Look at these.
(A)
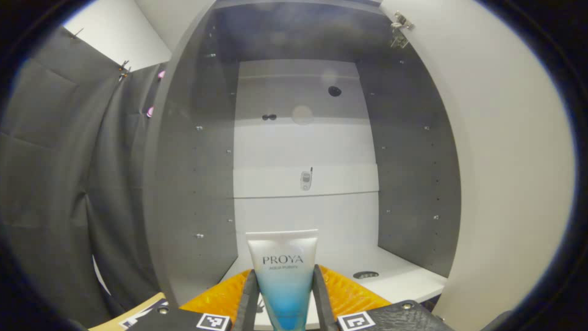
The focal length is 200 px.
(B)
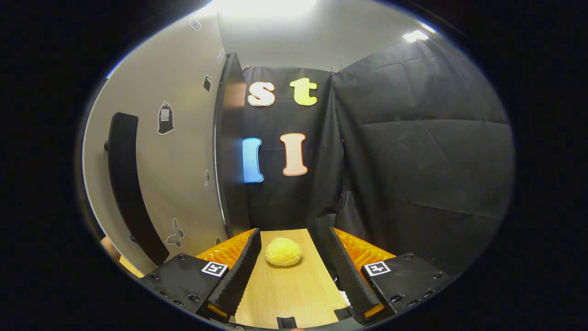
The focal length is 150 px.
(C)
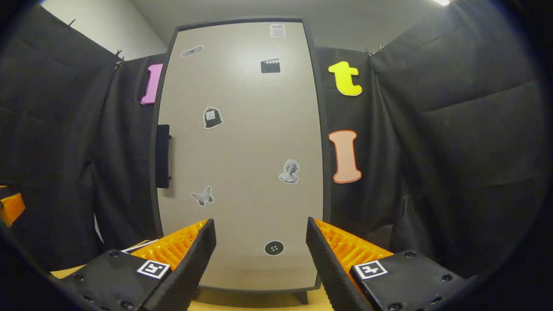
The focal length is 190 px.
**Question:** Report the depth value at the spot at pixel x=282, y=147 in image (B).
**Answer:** 0.939 metres

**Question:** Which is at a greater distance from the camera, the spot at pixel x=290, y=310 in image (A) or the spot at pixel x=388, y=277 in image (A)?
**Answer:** the spot at pixel x=388, y=277 in image (A)

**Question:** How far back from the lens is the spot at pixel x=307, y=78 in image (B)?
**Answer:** 0.933 metres

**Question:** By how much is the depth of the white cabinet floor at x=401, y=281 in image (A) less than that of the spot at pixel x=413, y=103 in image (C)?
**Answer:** 0.452 metres

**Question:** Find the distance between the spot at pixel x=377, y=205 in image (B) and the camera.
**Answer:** 0.648 metres

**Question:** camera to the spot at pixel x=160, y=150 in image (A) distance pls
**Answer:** 0.167 metres

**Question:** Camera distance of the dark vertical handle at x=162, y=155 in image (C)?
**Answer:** 0.334 metres

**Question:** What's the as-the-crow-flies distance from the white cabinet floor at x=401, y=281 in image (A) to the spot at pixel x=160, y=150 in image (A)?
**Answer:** 0.411 metres

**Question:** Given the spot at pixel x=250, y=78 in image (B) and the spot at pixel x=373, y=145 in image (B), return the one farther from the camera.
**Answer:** the spot at pixel x=250, y=78 in image (B)

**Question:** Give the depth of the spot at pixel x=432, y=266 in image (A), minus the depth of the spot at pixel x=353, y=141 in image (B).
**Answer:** -0.568 metres

